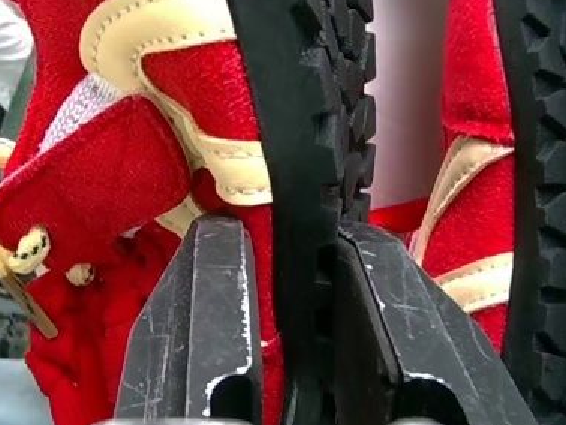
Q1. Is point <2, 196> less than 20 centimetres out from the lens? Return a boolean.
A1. true

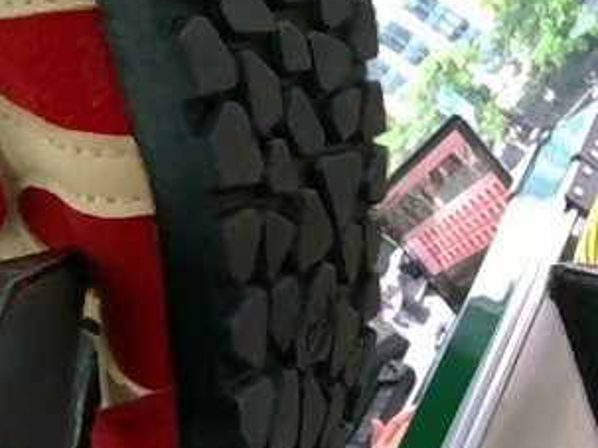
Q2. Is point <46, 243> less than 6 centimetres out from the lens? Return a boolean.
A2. false

